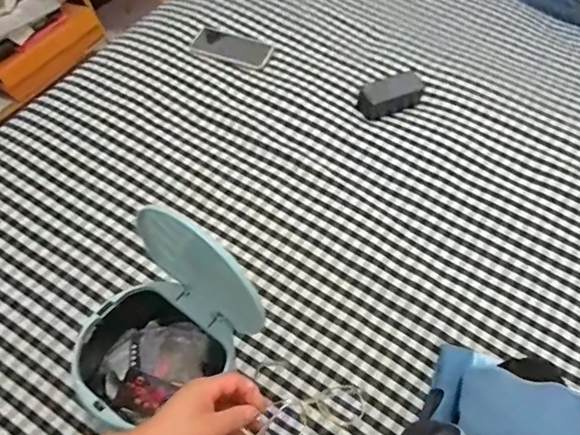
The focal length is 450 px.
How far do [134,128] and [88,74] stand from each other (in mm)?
185

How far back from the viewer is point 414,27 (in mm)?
1094

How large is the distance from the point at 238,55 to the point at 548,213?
697 millimetres

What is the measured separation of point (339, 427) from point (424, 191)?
0.38 m

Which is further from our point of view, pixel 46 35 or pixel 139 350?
pixel 46 35

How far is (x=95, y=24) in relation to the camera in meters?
1.87

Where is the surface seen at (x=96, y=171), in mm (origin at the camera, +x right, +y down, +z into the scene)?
(-335, -77, 829)

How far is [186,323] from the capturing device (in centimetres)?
64.5

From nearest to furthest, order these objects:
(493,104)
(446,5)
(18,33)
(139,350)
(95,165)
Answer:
(139,350) < (95,165) < (493,104) < (446,5) < (18,33)

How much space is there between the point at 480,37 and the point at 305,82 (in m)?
0.46

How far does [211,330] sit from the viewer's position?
0.58 m

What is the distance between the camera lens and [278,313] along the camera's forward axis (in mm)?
690

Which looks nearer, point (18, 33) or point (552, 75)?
point (552, 75)

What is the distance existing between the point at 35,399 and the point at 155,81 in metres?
0.62

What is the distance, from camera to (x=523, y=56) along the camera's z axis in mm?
1043

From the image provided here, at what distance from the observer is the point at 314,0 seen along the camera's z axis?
1114 mm

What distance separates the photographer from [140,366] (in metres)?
0.62

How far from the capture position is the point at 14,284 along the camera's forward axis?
710 mm

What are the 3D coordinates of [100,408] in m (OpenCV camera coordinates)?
(-0.215, 0.218, 0.514)

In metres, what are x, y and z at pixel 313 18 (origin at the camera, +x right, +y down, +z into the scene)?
(0.058, -0.455, 1.091)

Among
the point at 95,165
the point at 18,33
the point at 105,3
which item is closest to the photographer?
the point at 95,165

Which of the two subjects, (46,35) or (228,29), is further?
(46,35)

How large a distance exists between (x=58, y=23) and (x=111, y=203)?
133.4cm
